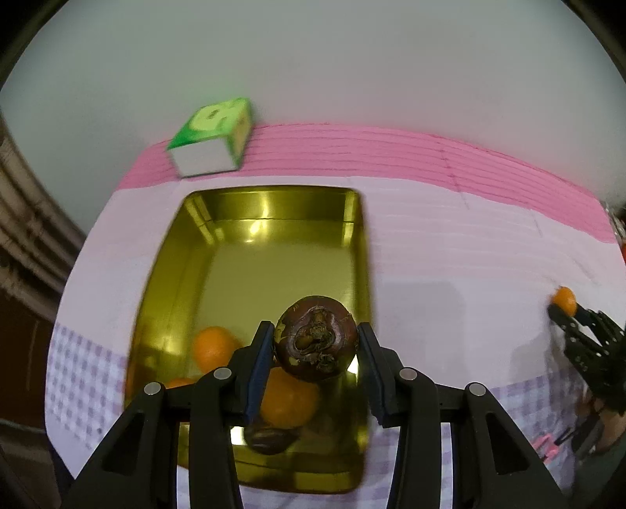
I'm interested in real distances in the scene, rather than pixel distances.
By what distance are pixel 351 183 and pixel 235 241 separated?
15.0 cm

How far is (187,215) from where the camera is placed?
0.710ft

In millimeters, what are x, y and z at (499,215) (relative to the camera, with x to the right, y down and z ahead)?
(253, -68, 252)

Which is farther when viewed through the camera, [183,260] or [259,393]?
[183,260]

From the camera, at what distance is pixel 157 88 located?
10.52 inches

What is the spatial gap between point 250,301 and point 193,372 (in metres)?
0.083

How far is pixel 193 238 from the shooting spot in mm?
231

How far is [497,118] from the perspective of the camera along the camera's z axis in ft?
0.893

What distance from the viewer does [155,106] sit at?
29.8 centimetres

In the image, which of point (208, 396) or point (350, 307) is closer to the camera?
point (208, 396)

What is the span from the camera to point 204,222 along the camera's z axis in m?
0.244

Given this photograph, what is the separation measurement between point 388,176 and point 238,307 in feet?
0.771

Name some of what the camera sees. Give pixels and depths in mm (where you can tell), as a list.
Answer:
- dark purple-brown mangosteen (315, 340): 102 mm
- orange (564, 300)
- green tissue box (211, 137): 250 mm
- tablecloth (450, 251): 227 mm
- open gold tin (250, 219): 250 mm

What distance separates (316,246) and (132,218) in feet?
0.882

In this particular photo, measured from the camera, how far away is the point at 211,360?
153 millimetres

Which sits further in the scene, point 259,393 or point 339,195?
point 339,195

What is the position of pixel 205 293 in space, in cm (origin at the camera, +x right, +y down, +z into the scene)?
(-10.2, 2.6, 20.9)

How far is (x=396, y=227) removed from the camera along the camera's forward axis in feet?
0.796
